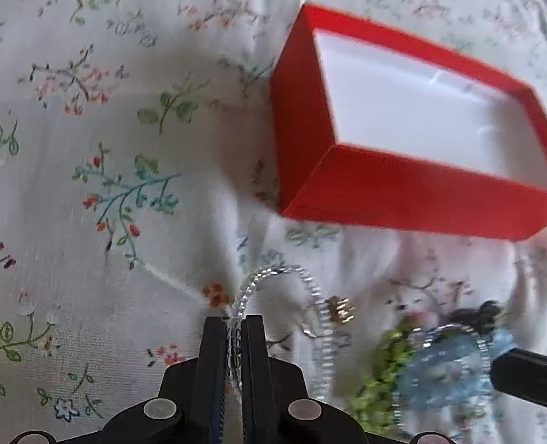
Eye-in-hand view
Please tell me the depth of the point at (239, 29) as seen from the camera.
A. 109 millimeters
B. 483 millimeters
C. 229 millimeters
C. 229 millimeters
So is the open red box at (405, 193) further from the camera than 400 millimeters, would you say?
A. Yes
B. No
B. No
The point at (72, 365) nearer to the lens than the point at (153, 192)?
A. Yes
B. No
A. Yes
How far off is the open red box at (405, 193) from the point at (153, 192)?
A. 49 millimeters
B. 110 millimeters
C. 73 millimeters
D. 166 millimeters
B. 110 millimeters
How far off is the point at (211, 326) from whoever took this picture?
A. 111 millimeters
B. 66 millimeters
A. 111 millimeters
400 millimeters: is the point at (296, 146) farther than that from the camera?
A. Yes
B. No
B. No
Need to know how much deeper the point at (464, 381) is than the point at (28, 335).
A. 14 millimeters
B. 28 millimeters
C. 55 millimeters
C. 55 millimeters
